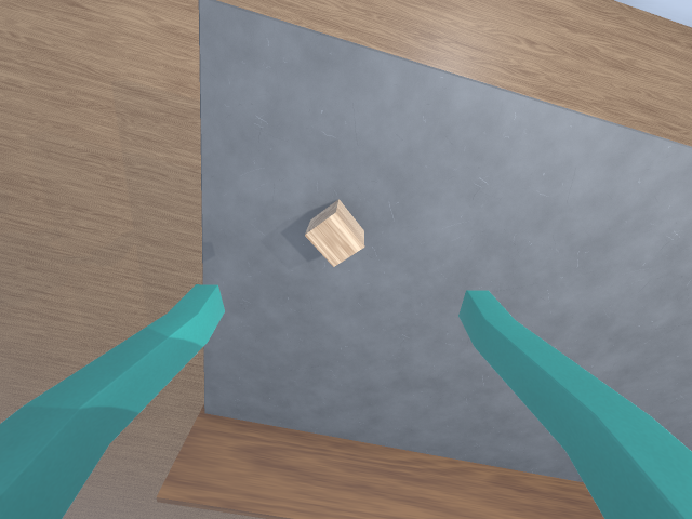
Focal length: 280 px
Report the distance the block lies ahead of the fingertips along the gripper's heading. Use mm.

204 mm

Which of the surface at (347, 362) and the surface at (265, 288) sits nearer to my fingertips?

the surface at (265, 288)

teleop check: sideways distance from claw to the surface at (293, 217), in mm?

left by 69 mm

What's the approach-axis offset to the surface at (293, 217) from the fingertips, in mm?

254 mm

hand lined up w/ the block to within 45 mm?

no

